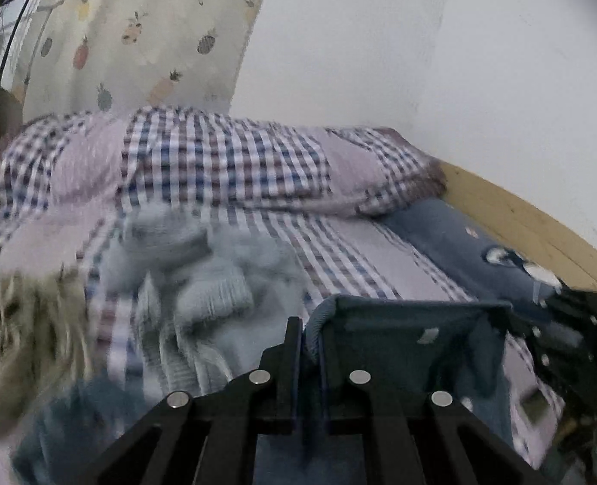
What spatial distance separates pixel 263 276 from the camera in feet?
1.496

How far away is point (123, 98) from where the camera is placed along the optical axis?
82.1 cm

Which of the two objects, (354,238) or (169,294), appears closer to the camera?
(169,294)

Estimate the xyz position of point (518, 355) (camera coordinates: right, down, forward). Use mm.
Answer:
(569, 281, 458)

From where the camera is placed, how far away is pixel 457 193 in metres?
1.113

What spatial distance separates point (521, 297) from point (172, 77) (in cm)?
149.7

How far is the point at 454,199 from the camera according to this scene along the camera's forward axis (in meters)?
1.126

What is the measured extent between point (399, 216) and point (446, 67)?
105.6 cm

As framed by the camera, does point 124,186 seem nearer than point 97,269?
No

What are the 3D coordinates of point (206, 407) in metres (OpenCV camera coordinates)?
(-0.028, 0.048, 0.064)

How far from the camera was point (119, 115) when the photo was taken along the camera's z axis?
63.6 centimetres

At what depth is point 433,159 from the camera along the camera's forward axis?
41.84 inches

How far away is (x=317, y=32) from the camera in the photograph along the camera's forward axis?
0.981 metres

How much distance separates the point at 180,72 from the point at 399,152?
3.261 feet

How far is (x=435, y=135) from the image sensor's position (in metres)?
1.288

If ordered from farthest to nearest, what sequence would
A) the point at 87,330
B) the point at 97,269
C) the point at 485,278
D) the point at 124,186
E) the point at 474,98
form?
the point at 474,98, the point at 485,278, the point at 124,186, the point at 97,269, the point at 87,330

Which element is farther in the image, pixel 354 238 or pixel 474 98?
pixel 474 98

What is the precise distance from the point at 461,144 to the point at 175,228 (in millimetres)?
1367

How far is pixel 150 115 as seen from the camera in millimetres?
667

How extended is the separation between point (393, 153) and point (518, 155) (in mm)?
615

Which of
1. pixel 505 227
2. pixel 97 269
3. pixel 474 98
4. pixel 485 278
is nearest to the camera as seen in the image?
pixel 97 269

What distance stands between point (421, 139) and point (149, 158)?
142.9 cm

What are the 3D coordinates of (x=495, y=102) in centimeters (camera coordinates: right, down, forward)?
(97.0, -72.0, 91.1)
